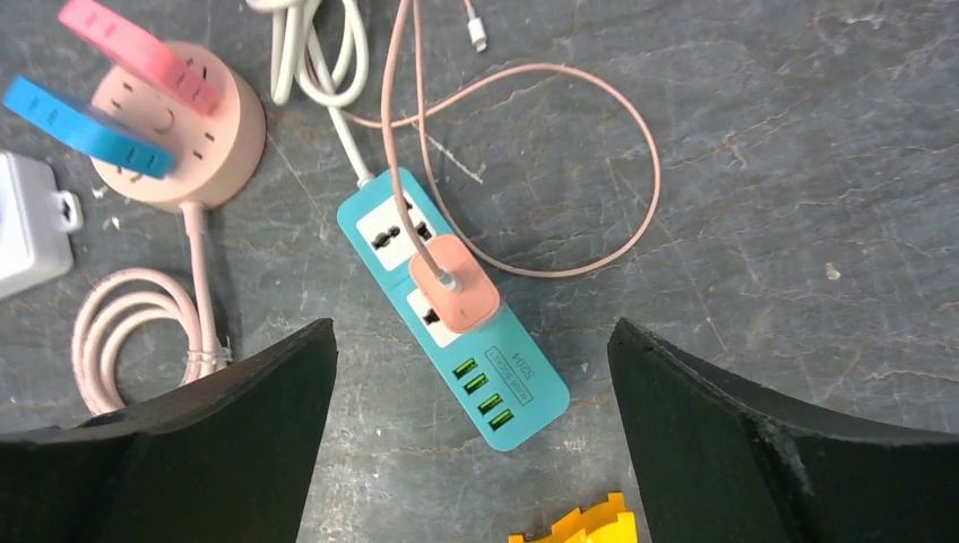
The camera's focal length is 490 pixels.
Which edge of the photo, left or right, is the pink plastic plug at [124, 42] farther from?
Right.
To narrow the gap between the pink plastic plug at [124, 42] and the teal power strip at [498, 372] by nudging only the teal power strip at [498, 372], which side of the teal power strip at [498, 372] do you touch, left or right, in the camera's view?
Right.
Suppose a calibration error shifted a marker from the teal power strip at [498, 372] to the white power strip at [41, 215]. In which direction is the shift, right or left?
Left.
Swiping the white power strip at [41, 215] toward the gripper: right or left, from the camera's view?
Right.
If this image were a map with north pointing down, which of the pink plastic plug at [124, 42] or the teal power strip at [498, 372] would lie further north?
The teal power strip.
